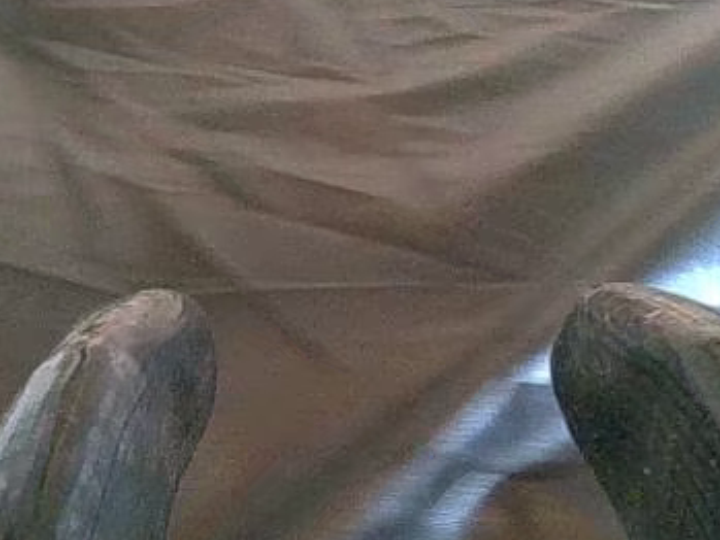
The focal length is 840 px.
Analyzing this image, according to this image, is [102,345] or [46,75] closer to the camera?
[102,345]

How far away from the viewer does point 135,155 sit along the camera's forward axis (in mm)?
283

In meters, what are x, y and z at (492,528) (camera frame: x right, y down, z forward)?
(0.023, 0.046, 0.149)

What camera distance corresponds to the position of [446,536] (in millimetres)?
147

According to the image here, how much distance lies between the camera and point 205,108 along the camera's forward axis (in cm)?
32.7

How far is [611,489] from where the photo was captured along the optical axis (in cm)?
9.1

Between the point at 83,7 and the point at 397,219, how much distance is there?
0.220m

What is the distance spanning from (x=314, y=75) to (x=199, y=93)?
5.7 cm

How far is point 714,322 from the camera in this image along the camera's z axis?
0.081 metres

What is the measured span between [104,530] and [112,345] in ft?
0.062

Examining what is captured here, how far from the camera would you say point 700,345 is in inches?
3.02

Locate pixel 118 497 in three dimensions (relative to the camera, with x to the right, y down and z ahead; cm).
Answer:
(-2.0, 1.9, 6.7)

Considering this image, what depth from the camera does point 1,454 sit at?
0.065 m

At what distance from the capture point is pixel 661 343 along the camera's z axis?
81 mm

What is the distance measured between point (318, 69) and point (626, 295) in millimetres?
303

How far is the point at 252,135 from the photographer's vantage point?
0.311m

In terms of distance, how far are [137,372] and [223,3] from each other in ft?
1.248

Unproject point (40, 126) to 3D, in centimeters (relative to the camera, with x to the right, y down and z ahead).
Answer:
(-11.1, -5.0, 28.7)

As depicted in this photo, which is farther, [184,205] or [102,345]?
[184,205]

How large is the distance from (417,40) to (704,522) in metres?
0.368
